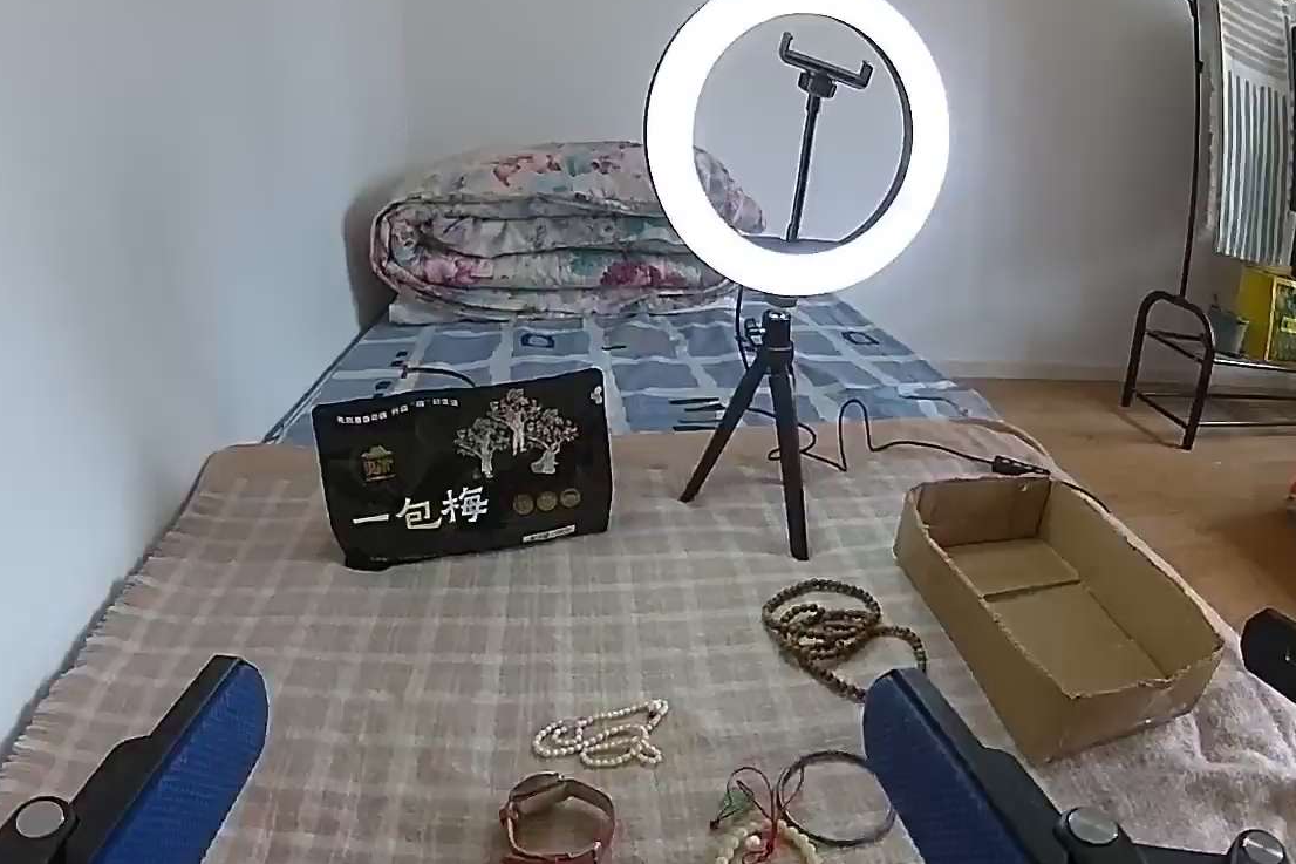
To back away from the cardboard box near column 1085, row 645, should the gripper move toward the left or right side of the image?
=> left
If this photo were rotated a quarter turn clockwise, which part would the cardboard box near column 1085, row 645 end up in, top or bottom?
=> bottom
